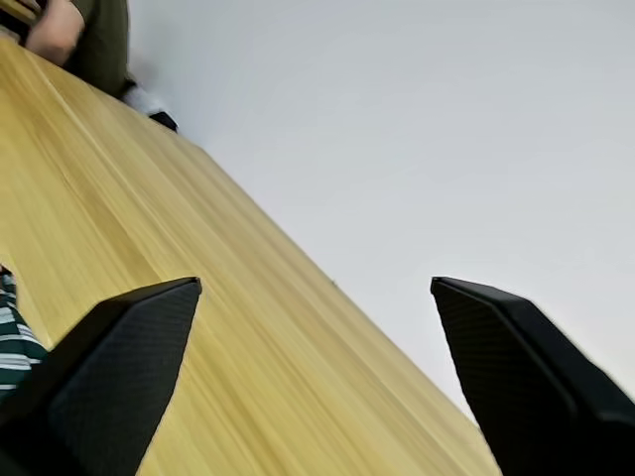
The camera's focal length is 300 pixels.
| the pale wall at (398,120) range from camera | 28.2 in. |
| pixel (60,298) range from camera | 9.9 in. |
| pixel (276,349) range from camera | 15.8 in. |
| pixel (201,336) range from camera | 13.0 in. |
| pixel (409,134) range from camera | 27.8 in. |
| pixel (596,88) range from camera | 21.4 in. |
